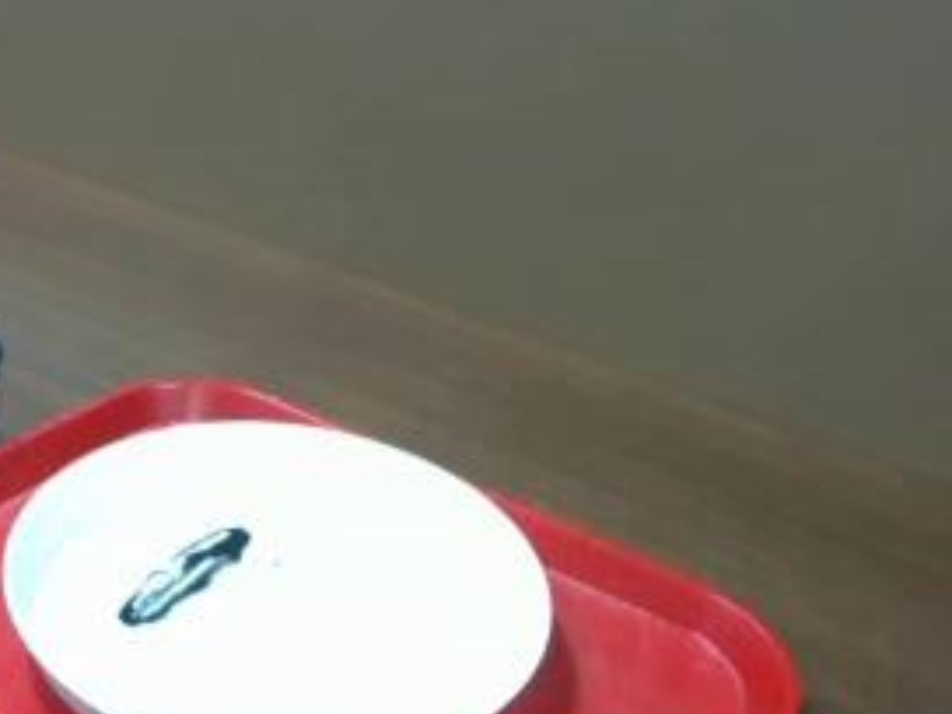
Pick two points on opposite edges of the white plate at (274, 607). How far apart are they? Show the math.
Actual size: about 17.9 cm
Opposite edges: (5, 605), (551, 605)
Apparent size = 551 - 5 = 546 px
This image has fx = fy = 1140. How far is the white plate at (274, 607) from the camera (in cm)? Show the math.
Depth = focal length * actual size / apparent size = 1140 * 17.9 / 546 = 37.4 cm
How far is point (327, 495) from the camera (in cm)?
44.7
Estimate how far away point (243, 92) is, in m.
0.69
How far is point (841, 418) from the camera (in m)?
0.60
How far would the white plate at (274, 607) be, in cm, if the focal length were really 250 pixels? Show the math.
Depth = focal length * actual size / apparent size = 250 * 17.9 / 546 = 8.2 cm
